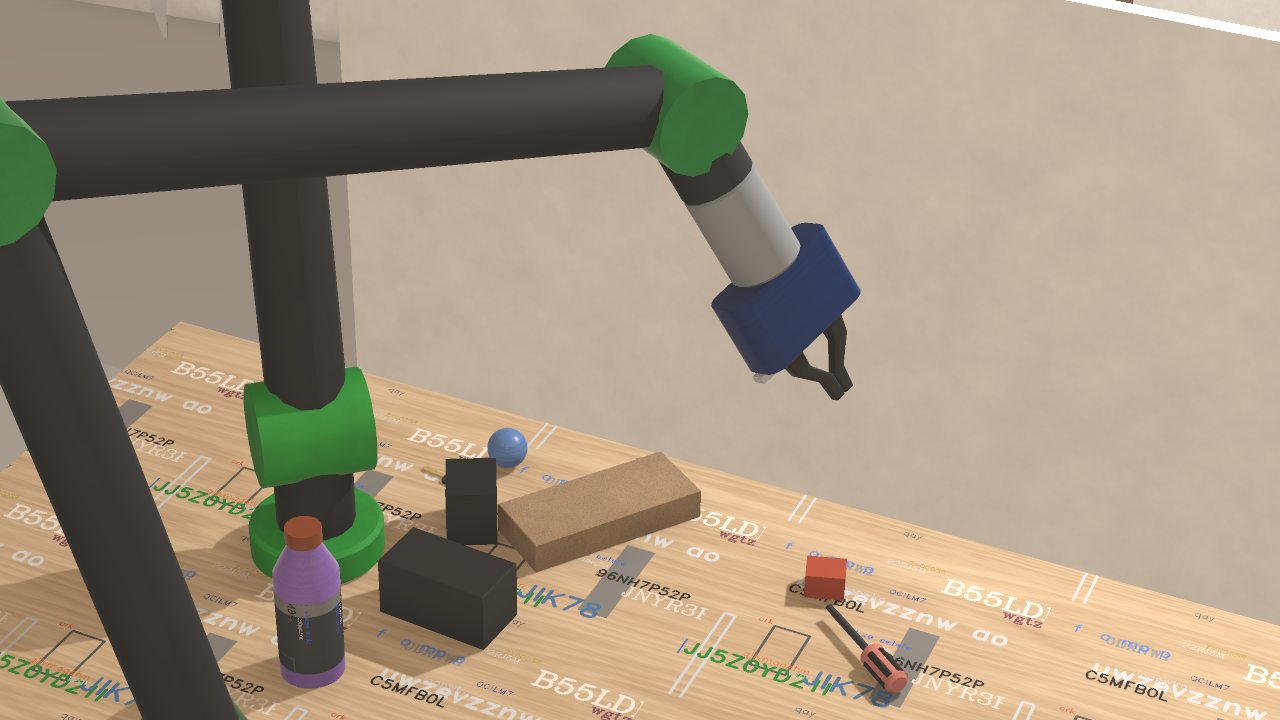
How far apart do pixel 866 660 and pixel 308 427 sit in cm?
50.6

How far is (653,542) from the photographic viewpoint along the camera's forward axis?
2.155m

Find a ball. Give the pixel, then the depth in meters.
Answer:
[507,447], 2.224 meters

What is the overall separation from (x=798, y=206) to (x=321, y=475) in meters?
0.672

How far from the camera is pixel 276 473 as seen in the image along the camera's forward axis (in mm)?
2028

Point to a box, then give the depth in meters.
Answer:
(448,588), 2.008 meters

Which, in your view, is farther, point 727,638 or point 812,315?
point 727,638

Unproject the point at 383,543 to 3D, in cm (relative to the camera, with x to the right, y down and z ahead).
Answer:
(-22.7, 16.2, 212.7)

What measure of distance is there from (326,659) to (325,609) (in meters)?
0.051

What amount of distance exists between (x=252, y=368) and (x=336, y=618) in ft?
1.608

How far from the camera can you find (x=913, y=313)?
250.0 centimetres

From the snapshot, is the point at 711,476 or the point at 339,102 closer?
the point at 339,102

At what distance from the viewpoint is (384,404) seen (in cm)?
233.4

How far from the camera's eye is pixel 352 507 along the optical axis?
82.84 inches

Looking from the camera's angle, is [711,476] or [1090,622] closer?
[1090,622]

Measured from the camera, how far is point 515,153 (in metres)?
1.628

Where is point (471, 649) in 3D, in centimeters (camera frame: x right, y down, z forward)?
(-14.2, 24.4, 202.5)

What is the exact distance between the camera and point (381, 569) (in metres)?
2.037

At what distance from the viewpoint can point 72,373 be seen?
1427 mm
